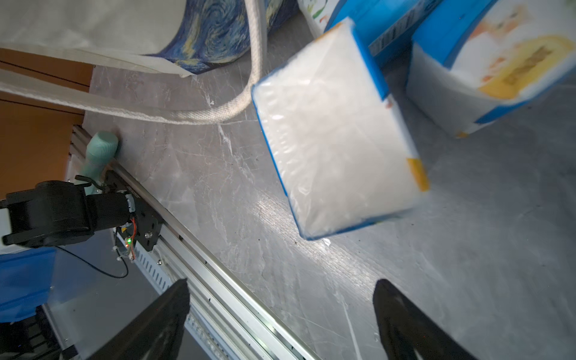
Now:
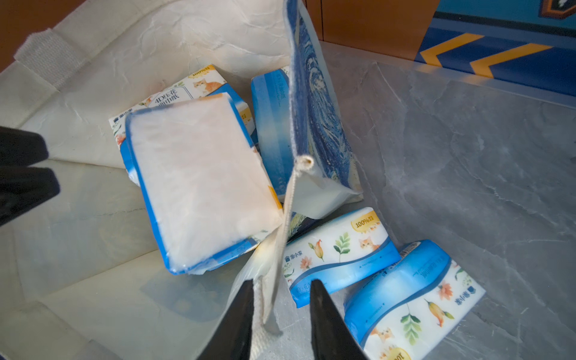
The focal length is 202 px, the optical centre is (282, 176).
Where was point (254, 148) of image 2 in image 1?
moved
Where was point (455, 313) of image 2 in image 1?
out of view
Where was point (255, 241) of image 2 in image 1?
moved
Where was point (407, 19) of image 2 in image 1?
out of view
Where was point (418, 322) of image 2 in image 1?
out of view
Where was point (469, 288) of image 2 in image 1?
out of view
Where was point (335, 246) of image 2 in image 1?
out of view
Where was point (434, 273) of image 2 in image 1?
out of view
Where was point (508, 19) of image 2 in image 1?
out of view
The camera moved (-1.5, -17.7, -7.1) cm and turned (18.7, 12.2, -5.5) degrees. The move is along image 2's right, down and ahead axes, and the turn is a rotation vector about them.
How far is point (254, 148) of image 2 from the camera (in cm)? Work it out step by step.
Same point in image 1: it moved, so can't triangulate
Estimated depth ≈ 13.0 cm
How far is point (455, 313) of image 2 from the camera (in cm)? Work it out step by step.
Same point in image 1: out of view, so can't triangulate
Estimated depth ≈ 20.4 cm
